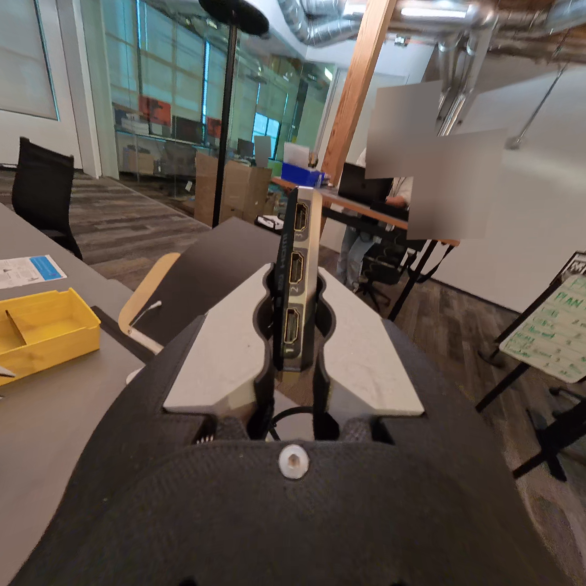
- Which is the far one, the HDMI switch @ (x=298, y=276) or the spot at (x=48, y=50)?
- The spot at (x=48, y=50)
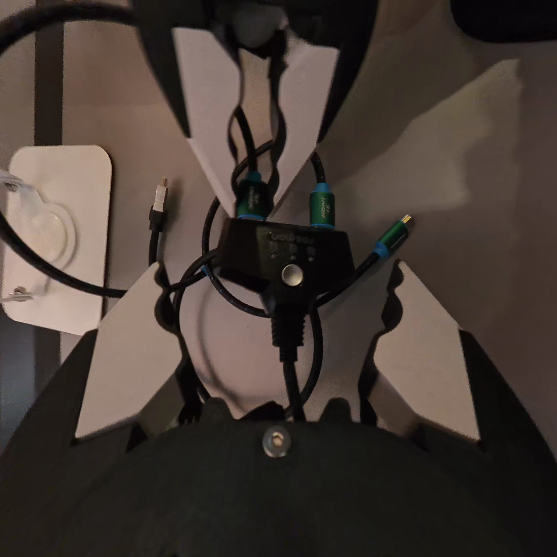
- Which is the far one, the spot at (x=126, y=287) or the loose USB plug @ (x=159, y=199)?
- The spot at (x=126, y=287)
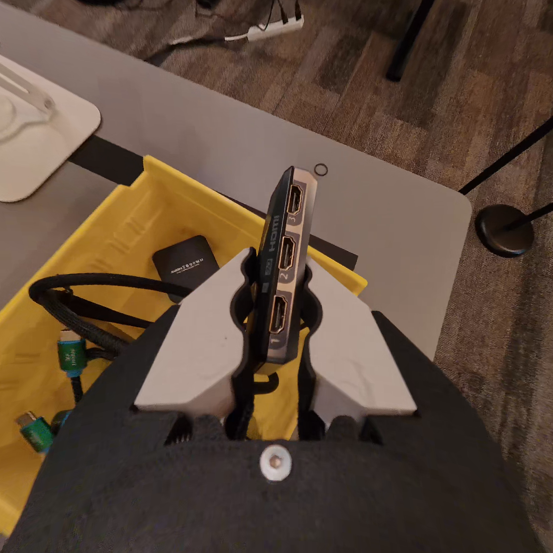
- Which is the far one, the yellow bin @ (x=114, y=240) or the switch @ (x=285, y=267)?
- The yellow bin
